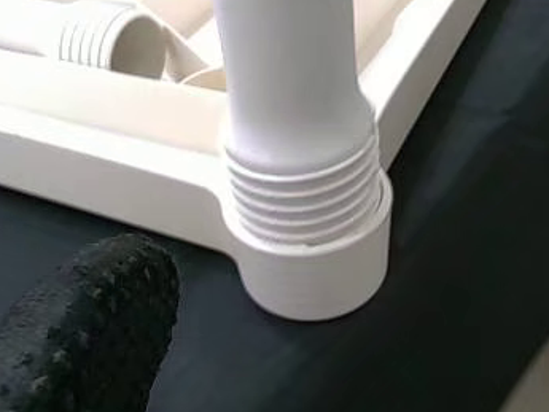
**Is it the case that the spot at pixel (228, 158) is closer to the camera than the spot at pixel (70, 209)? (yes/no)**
yes

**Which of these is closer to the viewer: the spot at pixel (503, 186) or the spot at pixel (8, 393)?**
spot at pixel (8, 393)

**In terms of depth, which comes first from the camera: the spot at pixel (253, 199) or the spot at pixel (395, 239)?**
spot at pixel (253, 199)

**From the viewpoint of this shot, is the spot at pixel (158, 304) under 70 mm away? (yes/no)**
no

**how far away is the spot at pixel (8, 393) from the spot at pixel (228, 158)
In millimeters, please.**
131

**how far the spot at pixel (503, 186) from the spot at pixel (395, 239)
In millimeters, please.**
72

